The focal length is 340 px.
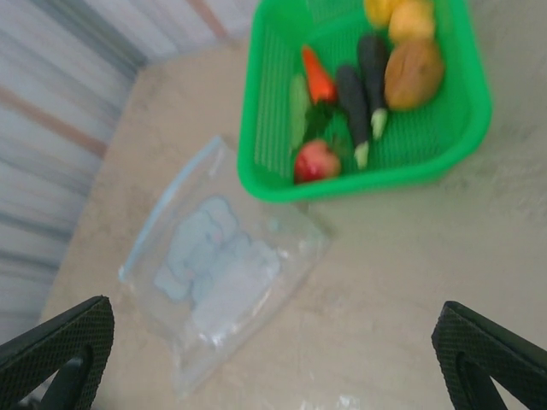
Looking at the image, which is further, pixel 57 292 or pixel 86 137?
pixel 86 137

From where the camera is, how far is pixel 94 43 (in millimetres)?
819

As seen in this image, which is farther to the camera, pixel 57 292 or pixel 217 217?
pixel 57 292

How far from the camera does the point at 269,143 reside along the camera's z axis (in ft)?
1.449

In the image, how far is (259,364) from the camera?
1.317 feet

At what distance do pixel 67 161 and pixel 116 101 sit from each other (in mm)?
208

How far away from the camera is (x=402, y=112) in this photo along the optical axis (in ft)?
1.385

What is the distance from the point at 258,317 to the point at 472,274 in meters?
0.245

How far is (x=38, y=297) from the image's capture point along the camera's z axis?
739 millimetres

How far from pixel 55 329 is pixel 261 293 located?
374 mm

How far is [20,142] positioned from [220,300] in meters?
0.580

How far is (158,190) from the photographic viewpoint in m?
0.625

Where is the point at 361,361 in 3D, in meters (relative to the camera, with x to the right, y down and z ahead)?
(0.093, 0.164, 0.346)

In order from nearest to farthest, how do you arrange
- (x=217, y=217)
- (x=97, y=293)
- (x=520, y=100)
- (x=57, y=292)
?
(x=520, y=100)
(x=217, y=217)
(x=97, y=293)
(x=57, y=292)

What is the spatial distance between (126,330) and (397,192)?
1.500ft

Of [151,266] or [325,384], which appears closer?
[325,384]

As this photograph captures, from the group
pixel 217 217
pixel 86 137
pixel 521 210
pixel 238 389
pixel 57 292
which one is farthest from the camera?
pixel 86 137

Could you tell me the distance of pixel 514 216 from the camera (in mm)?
323

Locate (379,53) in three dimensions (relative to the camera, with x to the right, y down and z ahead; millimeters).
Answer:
(140, -194, 435)

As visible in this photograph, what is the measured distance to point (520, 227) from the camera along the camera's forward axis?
0.317m

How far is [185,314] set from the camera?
1.591ft

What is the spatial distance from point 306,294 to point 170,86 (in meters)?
0.560

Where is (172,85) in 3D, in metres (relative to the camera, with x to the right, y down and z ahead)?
(-0.217, -0.256, 0.733)
